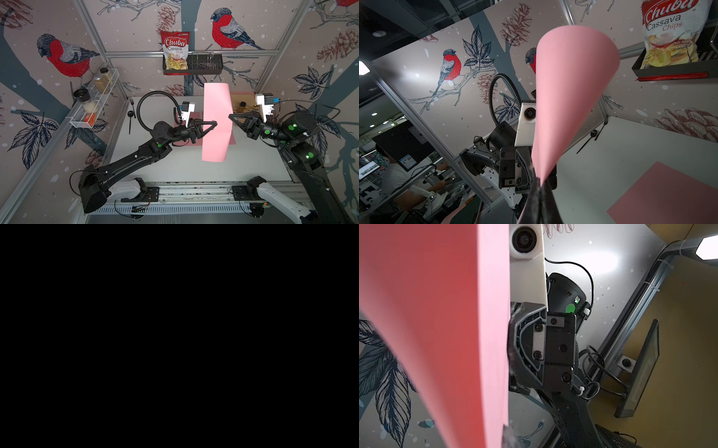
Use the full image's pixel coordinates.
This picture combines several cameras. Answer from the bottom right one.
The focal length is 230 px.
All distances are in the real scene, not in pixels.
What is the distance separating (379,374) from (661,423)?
0.935 metres

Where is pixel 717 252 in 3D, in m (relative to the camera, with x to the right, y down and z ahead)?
(0.390, -0.179, 0.579)

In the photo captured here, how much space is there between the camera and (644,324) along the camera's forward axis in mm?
804

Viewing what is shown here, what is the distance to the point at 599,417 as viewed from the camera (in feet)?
2.778

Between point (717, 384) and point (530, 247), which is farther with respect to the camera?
point (717, 384)

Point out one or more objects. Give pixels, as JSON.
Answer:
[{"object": "paper", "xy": [421, 270]}]

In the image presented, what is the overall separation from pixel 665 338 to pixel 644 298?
0.221m

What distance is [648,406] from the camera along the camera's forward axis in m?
0.909

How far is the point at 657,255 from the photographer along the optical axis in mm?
754

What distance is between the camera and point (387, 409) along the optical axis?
23.78 inches

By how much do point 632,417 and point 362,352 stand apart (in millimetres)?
871

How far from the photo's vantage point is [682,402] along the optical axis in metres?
0.946

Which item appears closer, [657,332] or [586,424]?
[586,424]

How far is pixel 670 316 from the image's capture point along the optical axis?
0.870 metres

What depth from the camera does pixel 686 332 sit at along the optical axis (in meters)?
0.900

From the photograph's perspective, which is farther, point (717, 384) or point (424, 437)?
point (717, 384)

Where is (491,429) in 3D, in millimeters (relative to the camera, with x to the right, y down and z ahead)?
(-13, 23, 63)

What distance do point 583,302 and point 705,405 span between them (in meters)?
0.857
